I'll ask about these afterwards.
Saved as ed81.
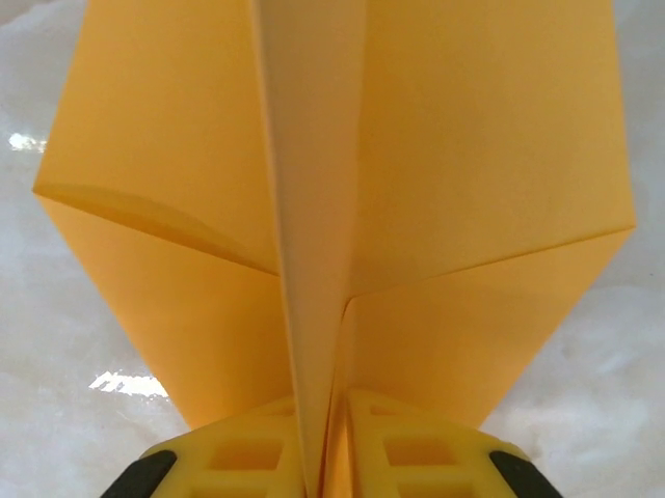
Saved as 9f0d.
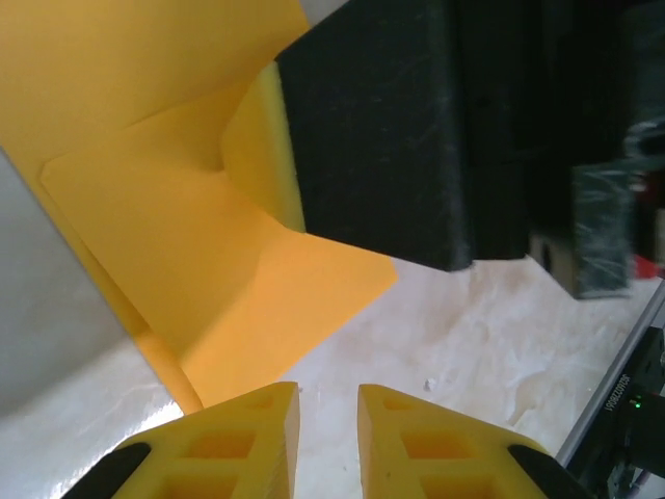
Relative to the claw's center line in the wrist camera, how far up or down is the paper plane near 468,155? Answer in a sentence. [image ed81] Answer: To line the gripper up with the paper plane near 468,155 in its own frame, it must move 57 mm up.
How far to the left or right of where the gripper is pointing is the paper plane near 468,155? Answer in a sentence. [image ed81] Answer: Laterally, the paper plane near 468,155 lies away from the gripper tips by 23 mm to the right.
